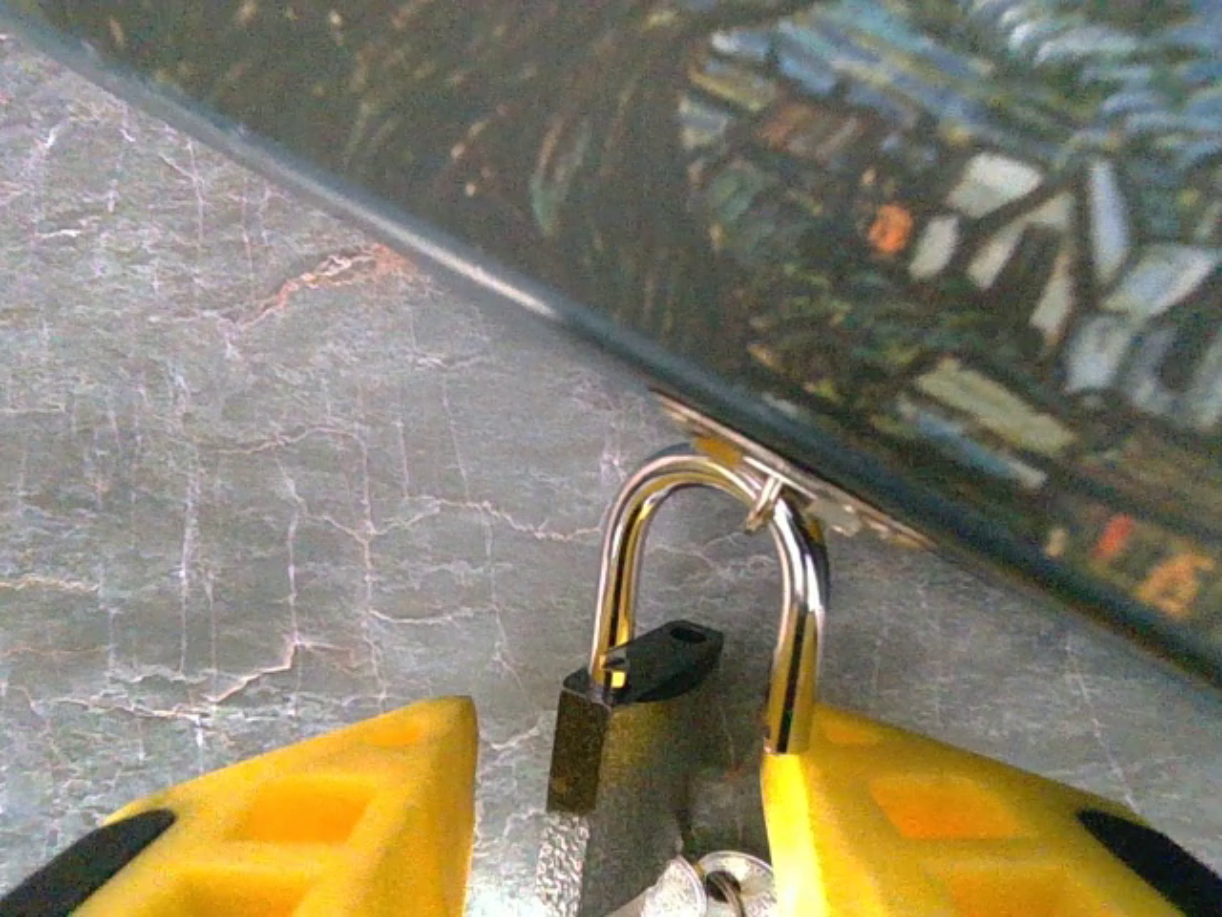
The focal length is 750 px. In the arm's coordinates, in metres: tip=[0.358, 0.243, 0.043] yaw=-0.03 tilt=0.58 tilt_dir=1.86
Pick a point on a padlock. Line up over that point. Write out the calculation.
Padlock: at (631, 746)
Spot straight below the gripper: (621, 733)
Error right in the image ≈ 0.002 m
Error up in the image ≈ 0.001 m
Image right, in the arm's axes = (cos(yaw), sin(yaw)) = (cos(-0.03), sin(-0.03)) = (1.000, -0.030)
Image up, in the arm's axes = (-sin(yaw), cos(yaw)) = (0.030, 1.000)
Move = error right * image right + error up * image up = 0.002 * (1.000, -0.030) + 0.001 * (0.030, 1.000) = (0.002, 0.001) m
Goal = tip + move = (0.358, 0.243) + (0.002, 0.001) = (0.360, 0.244) m
Length of the move = sqrt(0.002^2 + 0.001^2) = 0.002 m
Lined up already (within 0.02 m)? 0.002 < 0.02, so yes
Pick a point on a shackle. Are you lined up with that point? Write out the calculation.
Shackle: at (795, 530)
Spot straight below the gripper: (621, 733)
Error right in the image ≈ 0.021 m
Error up in the image ≈ 0.026 m
Image right, in the arm's axes = (cos(yaw), sin(yaw)) = (cos(-0.03), sin(-0.03)) = (1.000, -0.030)
Image up, in the arm's axes = (-sin(yaw), cos(yaw)) = (0.030, 1.000)
Move = error right * image right + error up * image up = 0.021 * (1.000, -0.030) + 0.026 * (0.030, 1.000) = (0.022, 0.025) m
Goal = tip + move = (0.358, 0.243) + (0.022, 0.025) = (0.380, 0.268) m
Length of the move = sqrt(0.022^2 + 0.025^2) = 0.033 m
Lined up (within 0.02 m)? 0.033 >= 0.02, so no
